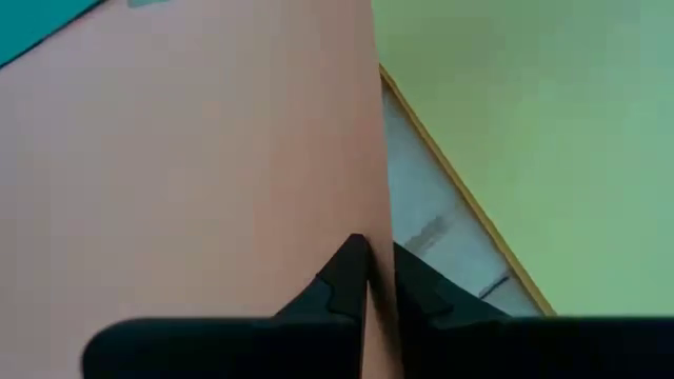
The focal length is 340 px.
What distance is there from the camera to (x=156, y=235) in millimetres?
182

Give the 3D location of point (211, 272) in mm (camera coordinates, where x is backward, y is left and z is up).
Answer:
(-179, 68, -42)

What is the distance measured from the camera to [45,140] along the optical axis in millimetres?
193

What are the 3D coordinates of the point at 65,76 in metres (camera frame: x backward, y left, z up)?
(-0.200, 0.162, 0.069)

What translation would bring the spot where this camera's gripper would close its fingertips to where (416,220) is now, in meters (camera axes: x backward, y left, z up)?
(-0.076, -0.032, 0.004)

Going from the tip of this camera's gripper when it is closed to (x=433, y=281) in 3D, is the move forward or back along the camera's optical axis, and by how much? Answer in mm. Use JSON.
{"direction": "back", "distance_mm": 38}

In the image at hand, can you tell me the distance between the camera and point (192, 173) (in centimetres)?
18.8

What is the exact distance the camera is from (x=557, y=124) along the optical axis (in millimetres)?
194

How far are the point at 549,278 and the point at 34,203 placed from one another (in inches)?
11.13

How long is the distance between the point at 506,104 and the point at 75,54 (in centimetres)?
25.7

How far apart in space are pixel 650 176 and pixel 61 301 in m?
0.326

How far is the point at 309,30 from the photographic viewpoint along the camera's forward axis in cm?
20.4

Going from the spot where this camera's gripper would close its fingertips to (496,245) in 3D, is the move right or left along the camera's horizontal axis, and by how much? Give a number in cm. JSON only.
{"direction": "right", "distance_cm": 7.4}

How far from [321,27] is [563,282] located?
19.7 cm

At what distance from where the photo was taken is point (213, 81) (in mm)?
197

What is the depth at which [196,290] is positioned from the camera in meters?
0.178

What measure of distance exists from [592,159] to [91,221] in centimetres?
28.0

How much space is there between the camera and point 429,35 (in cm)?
20.4

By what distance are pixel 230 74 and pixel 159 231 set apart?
0.097 meters

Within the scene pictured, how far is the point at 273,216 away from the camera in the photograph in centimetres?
18.4

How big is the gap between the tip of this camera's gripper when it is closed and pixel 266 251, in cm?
8.7

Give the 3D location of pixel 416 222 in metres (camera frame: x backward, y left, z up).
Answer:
(-0.185, -0.042, -0.016)
